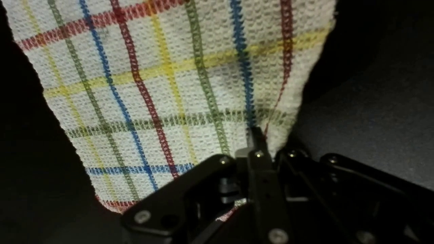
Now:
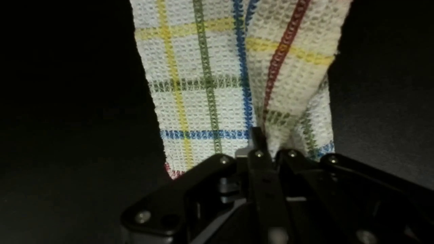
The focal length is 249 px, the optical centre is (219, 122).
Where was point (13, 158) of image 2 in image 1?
[53, 222]
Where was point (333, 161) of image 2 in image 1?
on the gripper
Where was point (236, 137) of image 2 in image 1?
hidden
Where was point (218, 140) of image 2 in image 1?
hidden
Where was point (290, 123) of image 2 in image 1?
moved
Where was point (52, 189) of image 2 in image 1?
out of view
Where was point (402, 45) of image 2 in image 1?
[375, 98]
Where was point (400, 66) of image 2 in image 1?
[378, 117]
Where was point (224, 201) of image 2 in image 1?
on the gripper
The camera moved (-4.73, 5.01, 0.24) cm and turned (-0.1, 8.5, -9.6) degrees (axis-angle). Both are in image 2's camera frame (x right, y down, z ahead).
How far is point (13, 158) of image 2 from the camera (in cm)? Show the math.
Match in image 1: (53, 222)
Lens distortion: small
Corrected for the turn = (53, 222) rotated by (0.1, -8.5, 9.6) degrees = (-24, 198)
Shift in y = 198 - 158 = 40 px
Pixels from centre = 198 - 122 = 76 px
Depth = (focal length * move down - pixels from centre * move ahead) / shift = (249 * 5.01 - 76 * 0.24) / 40 = (1247.49 - 18.24) / 40 = 1229.25 / 40 = 30.7 cm
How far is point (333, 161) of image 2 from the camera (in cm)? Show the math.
Match in image 1: it moves with the camera, so can't triangulate
Estimated depth: about 12.2 cm
